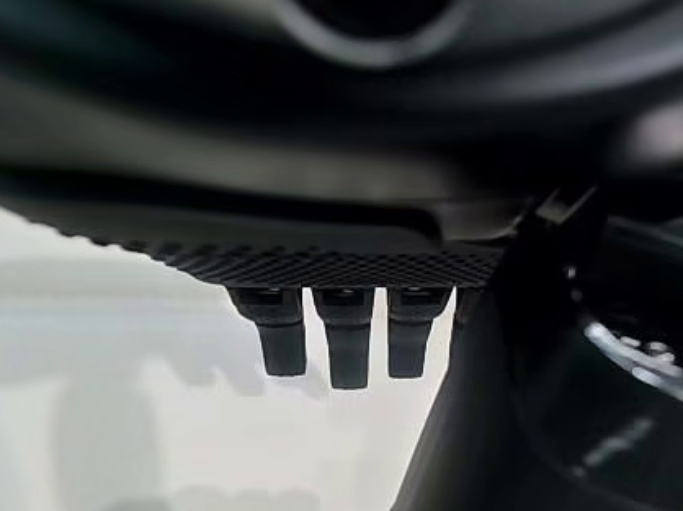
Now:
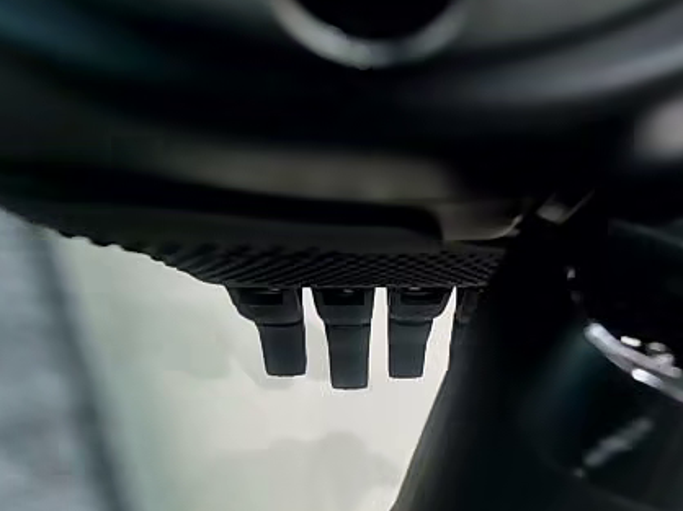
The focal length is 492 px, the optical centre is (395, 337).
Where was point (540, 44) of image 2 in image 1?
on the gripper
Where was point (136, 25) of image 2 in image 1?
on the gripper
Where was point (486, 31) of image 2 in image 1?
on the gripper
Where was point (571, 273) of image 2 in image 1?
on the gripper
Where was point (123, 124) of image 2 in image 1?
on the gripper
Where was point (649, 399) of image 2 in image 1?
on the gripper
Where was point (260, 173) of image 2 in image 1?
on the gripper
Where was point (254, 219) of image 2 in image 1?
on the gripper
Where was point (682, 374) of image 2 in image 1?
on the gripper
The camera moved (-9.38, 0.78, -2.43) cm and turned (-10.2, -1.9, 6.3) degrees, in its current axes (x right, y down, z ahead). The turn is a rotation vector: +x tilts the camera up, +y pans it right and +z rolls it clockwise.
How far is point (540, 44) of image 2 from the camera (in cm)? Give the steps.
Match in image 1: it moves with the camera, so can't triangulate
Estimated depth ≈ 4.9 cm
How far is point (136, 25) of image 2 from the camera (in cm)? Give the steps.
Match in image 1: it moves with the camera, so can't triangulate
Estimated depth ≈ 4.7 cm
